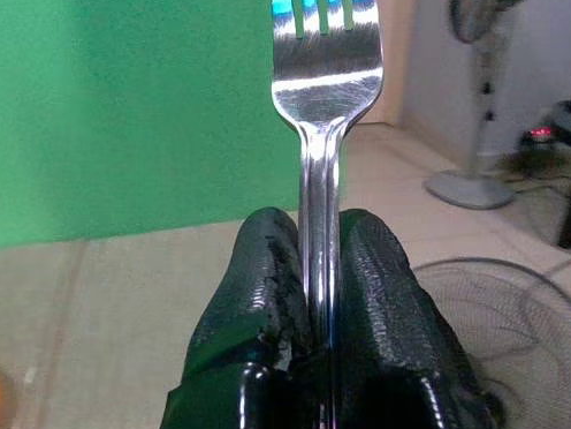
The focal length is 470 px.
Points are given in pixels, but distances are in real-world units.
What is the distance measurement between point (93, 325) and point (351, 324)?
0.329 m

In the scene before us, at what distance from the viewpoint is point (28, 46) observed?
0.337 meters

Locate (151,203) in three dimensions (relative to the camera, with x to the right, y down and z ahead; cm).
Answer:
(-12.1, -1.0, 41.7)

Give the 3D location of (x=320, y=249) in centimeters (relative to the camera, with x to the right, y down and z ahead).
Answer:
(0.6, 0.6, 8.4)

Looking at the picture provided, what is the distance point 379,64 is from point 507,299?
737 mm

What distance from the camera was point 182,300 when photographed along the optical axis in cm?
37.3

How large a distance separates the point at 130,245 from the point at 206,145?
122 mm

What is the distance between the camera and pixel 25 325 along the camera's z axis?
0.352m

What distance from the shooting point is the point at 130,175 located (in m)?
0.401

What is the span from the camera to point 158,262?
0.415 meters

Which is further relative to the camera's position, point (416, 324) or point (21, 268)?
point (21, 268)

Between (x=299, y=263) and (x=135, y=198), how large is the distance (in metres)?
0.358

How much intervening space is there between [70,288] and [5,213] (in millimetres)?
86

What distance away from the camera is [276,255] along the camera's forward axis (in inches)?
2.99

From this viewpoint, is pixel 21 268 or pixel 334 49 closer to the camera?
pixel 334 49

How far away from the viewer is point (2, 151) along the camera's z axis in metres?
0.367

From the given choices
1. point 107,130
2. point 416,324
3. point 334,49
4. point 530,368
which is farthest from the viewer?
point 530,368

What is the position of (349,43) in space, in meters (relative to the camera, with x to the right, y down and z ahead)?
(0.015, -0.041, 0.111)

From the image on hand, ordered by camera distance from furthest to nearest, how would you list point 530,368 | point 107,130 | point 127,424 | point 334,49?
point 530,368
point 107,130
point 127,424
point 334,49

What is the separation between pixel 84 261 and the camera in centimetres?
41.9

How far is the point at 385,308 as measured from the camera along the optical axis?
6.6 cm

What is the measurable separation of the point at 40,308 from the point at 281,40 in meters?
0.339
